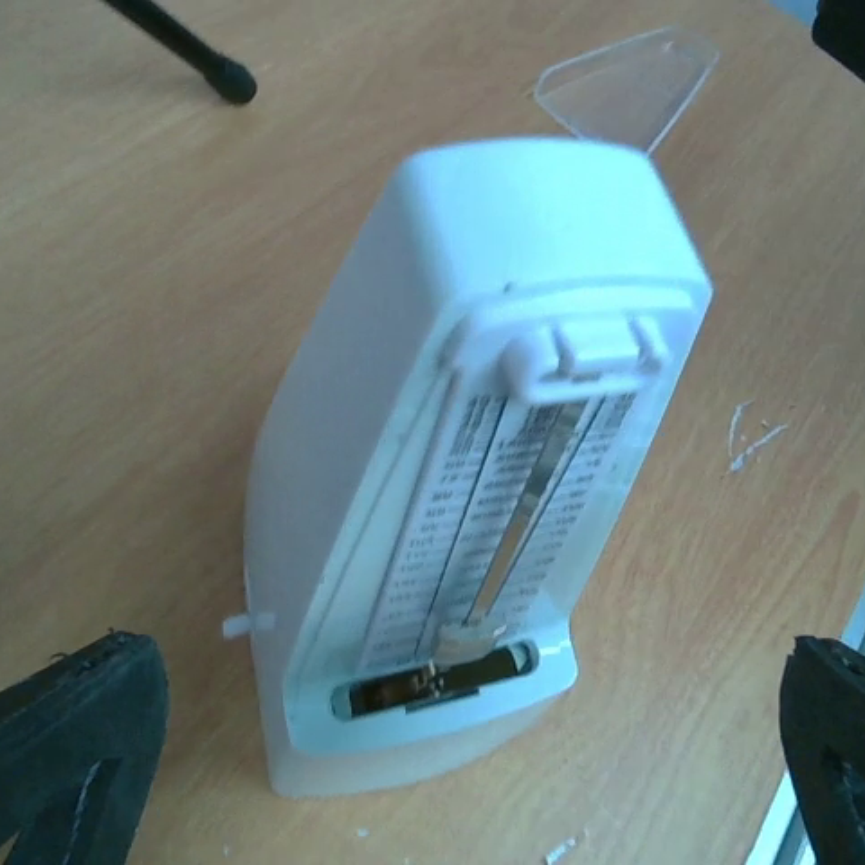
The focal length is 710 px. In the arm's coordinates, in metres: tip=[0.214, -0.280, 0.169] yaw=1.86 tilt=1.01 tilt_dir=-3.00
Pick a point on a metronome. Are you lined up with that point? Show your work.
Metronome: at (474, 451)
Spot straight below the gripper: (385, 752)
Error right in the image ~ -0.003 m
Error up in the image ~ 0.030 m
Image right, in the arm's axes = (cos(yaw), sin(yaw)) = (cos(1.86), sin(1.86)) = (-0.285, 0.958)
Image up, in the arm's axes = (-sin(yaw), cos(yaw)) = (-0.958, -0.285)
Move = error right * image right + error up * image up = -0.003 * (-0.285, 0.958) + 0.030 * (-0.958, -0.285) = (-0.028, -0.011) m
Goal = tip + move = (0.214, -0.280) + (-0.028, -0.011) = (0.186, -0.291) m
Distance to move = sqrt((-0.028)**2 + (-0.011)**2) = 0.030 m
Lined up (within 0.02 m)? 0.030 >= 0.02, so no
